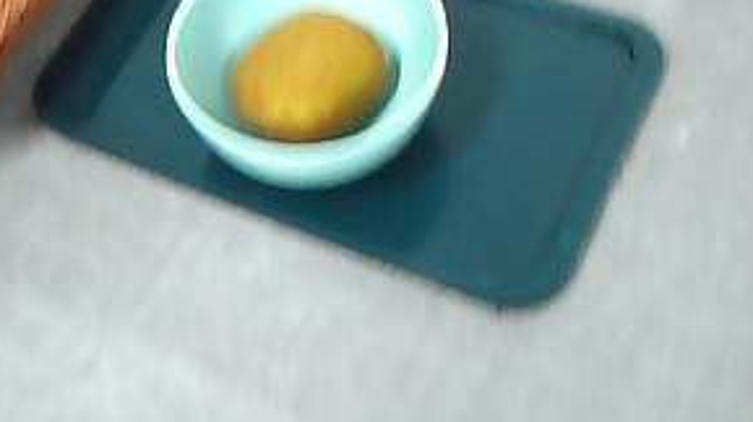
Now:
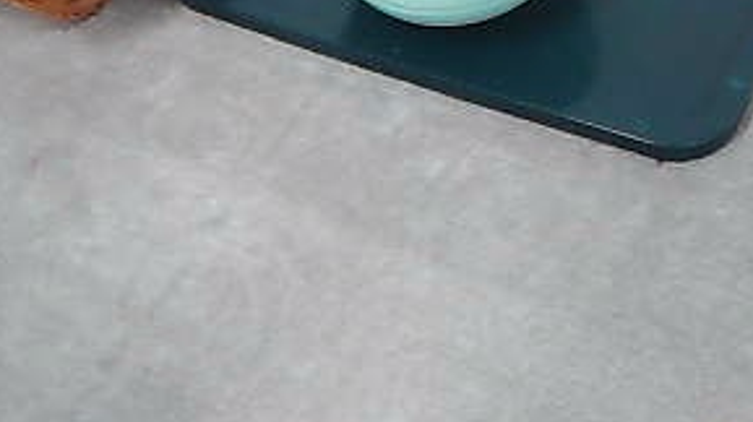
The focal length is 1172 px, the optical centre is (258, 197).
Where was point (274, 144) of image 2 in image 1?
[141, 286]
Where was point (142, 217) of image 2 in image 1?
[12, 363]
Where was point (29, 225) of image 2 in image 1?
out of view
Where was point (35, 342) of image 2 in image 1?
out of view
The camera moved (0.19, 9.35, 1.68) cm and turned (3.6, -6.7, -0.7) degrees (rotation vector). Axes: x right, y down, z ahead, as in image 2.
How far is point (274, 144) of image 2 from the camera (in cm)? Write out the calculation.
Same point in image 1: (141, 286)
Lens distortion: small
Without the rotation = (141, 286) rotated by (-3.6, 6.7, 0.7) degrees = (277, 359)
Parallax in y = 359 − 144 = 215 px
Pixels from centre = 359 − 197 = 162 px
Depth = (focal length × move down − pixels from centre × move ahead) ÷ parallax = (1172 × 9.35 − 162 × 1.68) ÷ 215 = (10958.2 − 272.16) ÷ 215 = 10686.04 ÷ 215 = 49.7 cm
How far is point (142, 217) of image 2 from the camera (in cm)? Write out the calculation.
Same point in image 1: (12, 363)
Lens distortion: small
Without the rotation = (12, 363) rotated by (-3.6, 6.7, 0.7) degrees = (148, 433)
Parallax in y = 433 − 217 = 216 px
Pixels from centre = 433 − 197 = 236 px
Depth = (focal length × move down − pixels from centre × move ahead) ÷ parallax = (1172 × 9.35 − 236 × 1.68) ÷ 216 = (10958.2 − 396.48) ÷ 216 = 10561.72 ÷ 216 = 48.9 cm
